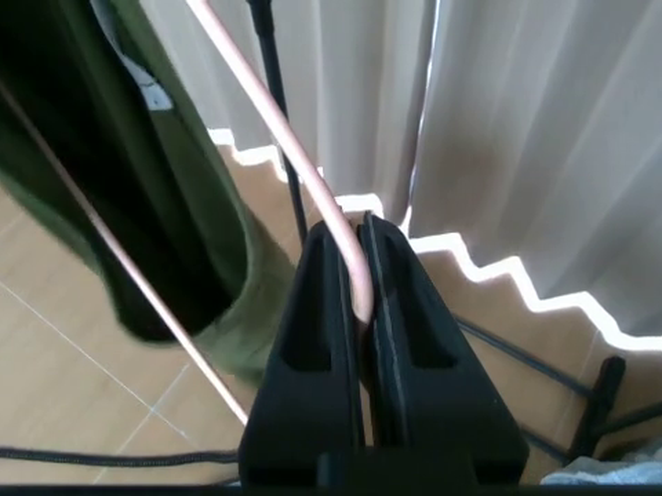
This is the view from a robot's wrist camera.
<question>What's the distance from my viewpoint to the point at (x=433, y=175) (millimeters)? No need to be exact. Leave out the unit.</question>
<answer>1004</answer>
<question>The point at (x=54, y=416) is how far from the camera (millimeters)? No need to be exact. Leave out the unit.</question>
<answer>1134</answer>
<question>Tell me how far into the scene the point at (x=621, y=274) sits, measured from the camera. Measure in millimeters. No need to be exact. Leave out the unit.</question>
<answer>958</answer>
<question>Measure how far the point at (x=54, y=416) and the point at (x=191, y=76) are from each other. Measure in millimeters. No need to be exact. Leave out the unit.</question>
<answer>945</answer>
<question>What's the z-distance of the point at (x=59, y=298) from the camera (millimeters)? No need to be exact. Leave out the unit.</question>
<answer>1276</answer>
